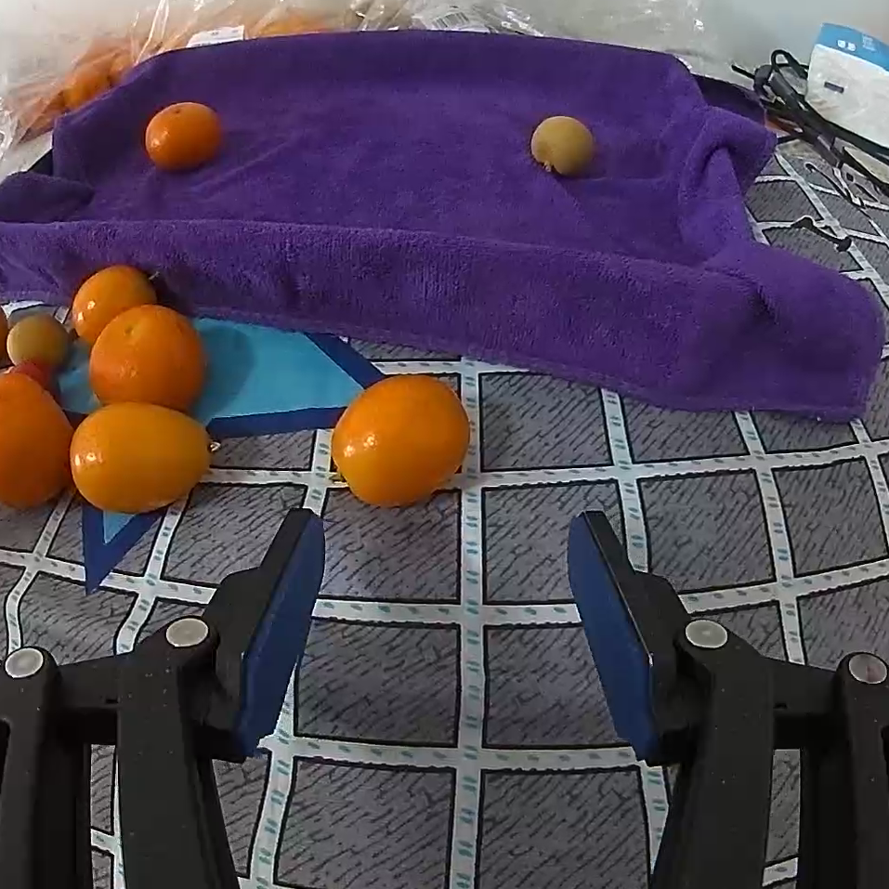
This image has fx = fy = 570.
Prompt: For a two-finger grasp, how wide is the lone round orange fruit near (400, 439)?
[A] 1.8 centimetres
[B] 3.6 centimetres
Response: B

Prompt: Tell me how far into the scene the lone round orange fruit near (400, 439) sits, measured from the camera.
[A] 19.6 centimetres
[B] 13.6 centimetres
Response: B

